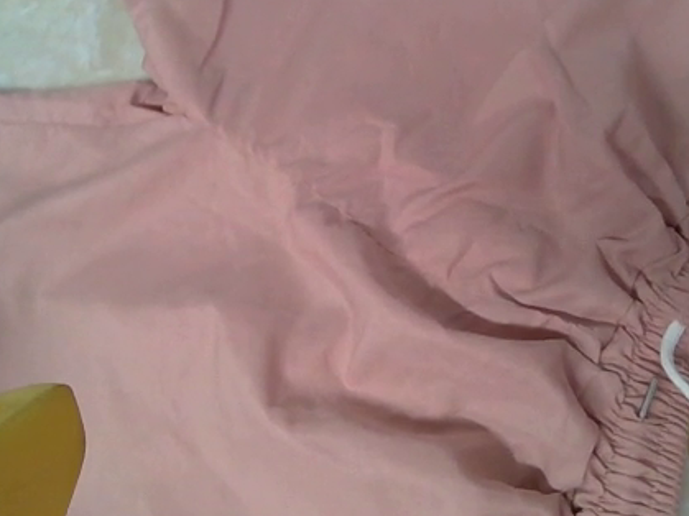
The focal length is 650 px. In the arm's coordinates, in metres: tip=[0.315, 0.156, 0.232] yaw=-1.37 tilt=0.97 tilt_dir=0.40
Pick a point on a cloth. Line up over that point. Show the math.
Cloth: pixel (494, 109)
Where the gripper would land: (524, 480)
Offset right in the image ≈ 0.004 m
Offset up in the image ≈ 0.187 m
Image right, in the arm's axes = (cos(yaw), sin(yaw)) = (cos(-1.37), sin(-1.37)) = (0.199, -0.980)
Image up, in the arm's axes = (-sin(yaw), cos(yaw)) = (0.980, 0.199)
Move = offset right * image right + offset up * image up = 0.004 * (0.199, -0.980) + 0.187 * (0.980, 0.199) = (0.184, 0.033) m
Goal = tip + move = (0.315, 0.156) + (0.184, 0.033) = (0.499, 0.189) m
Length of the move = sqrt(0.184^2 + 0.033^2) = 0.187 m
Lined up before the move (within 0.02 m)? 0.187 >= 0.02, so no
